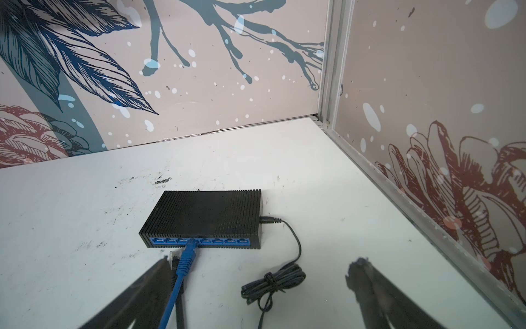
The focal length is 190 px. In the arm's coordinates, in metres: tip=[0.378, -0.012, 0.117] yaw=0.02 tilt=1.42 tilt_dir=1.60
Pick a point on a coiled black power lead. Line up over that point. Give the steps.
Coiled black power lead: at (289, 277)
Where the gripper would land: below the picture
Gap right in the picture: about 0.025 m
Gap up in the picture: about 0.037 m
Picture right, in the arm's axes = (cos(yaw), sin(yaw)) = (cos(0.02), sin(0.02)) = (1.000, 0.020)
Picture up, in the arm's axes = (-sin(yaw), cos(yaw)) = (-0.020, 1.000)
Move = gap right * picture right + gap up * picture up = 0.025 * (1.000, 0.020) + 0.037 * (-0.020, 1.000) = (0.024, 0.037) m
Goal = tip + move = (0.378, -0.012) + (0.024, 0.037) = (0.402, 0.025) m
Distance to move = sqrt(0.024^2 + 0.037^2) = 0.044 m
Lined up before moving (within 0.02 m)? 0.044 >= 0.02, so no
